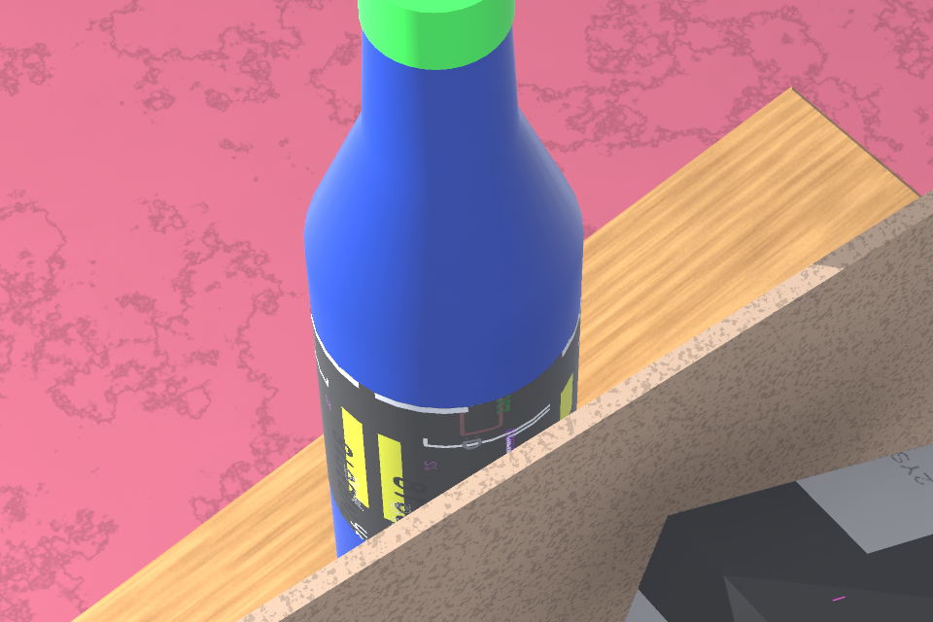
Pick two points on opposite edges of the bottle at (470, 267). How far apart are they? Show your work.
Actual size ≈ 5.8 cm
Opposite edges: (309, 283), (582, 256)
Apparent size = √((582 - 309)² + (283 - 256)²) = 274 px
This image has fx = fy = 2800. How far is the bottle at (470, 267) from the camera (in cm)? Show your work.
Distance = focal length · actual size / apparent size = 2800 · 5.8 / 274 = 59.3 cm
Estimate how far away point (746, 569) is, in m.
0.54
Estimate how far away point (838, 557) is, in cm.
55.5
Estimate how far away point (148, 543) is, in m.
1.79
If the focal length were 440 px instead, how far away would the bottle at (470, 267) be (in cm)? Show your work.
Distance = focal length · actual size / apparent size = 440 · 5.8 / 274 = 9.3 cm
